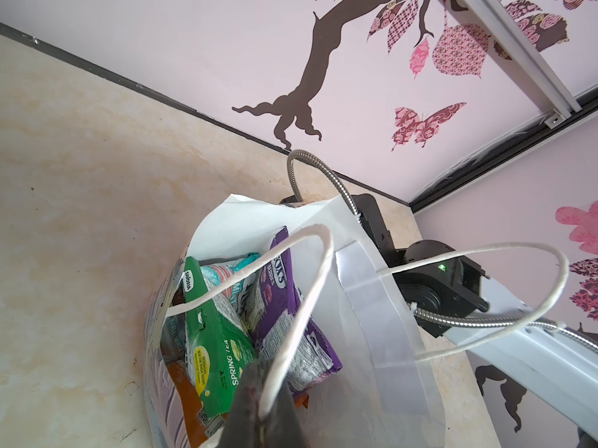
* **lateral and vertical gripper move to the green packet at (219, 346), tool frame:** left: 2.9 centimeters, then down: 8.3 centimeters
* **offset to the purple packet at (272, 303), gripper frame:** right: 1.6 centimeters, then down: 10.5 centimeters, then forward: 15.6 centimeters
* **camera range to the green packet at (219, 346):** 20.7 centimeters
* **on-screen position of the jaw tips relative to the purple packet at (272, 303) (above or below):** below
